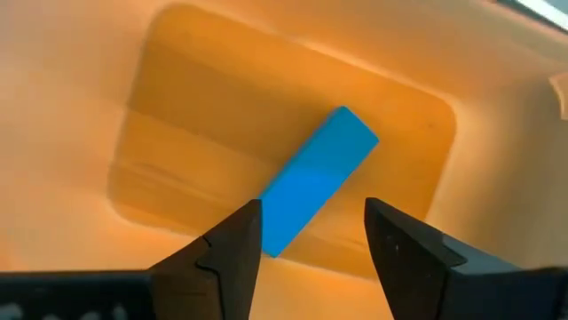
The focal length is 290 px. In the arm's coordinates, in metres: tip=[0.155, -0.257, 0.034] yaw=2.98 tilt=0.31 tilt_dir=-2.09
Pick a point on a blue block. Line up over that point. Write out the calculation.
Blue block: pixel (315, 178)
Going straight down, the gripper lands at: (305, 194)
Offset right in the picture ~ 0.005 m
Offset up in the picture ~ 0.008 m
Picture right, in the arm's axes = (cos(yaw), sin(yaw)) = (cos(2.98), sin(2.98)) = (-0.987, 0.161)
Picture up, in the arm's axes = (-sin(yaw), cos(yaw)) = (-0.161, -0.987)
Move = offset right * picture right + offset up * picture up = 0.005 * (-0.987, 0.161) + 0.008 * (-0.161, -0.987) = (-0.006, -0.007) m
Target = tip + move = (0.155, -0.257) + (-0.006, -0.007) = (0.149, -0.264) m
Length of the move = sqrt((-0.006)**2 + (-0.007)**2) = 0.009 m
Lined up before moving (within 0.02 m)? 0.009 < 0.02, so yes
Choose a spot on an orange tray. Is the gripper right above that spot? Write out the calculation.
Orange tray: pixel (177, 106)
Going straight down, the gripper lands at: (305, 194)
Offset right in the picture ~ -0.062 m
Offset up in the picture ~ 0.043 m
Picture right, in the arm's axes = (cos(yaw), sin(yaw)) = (cos(2.98), sin(2.98)) = (-0.987, 0.161)
Picture up, in the arm's axes = (-sin(yaw), cos(yaw)) = (-0.161, -0.987)
Move = offset right * picture right + offset up * picture up = -0.062 * (-0.987, 0.161) + 0.043 * (-0.161, -0.987) = (0.054, -0.052) m
Target = tip + move = (0.155, -0.257) + (0.054, -0.052) = (0.209, -0.309) m
Length of the move = sqrt(0.054**2 + (-0.052)**2) = 0.075 m
Lined up (within 0.02 m)? 0.075 >= 0.02, so no
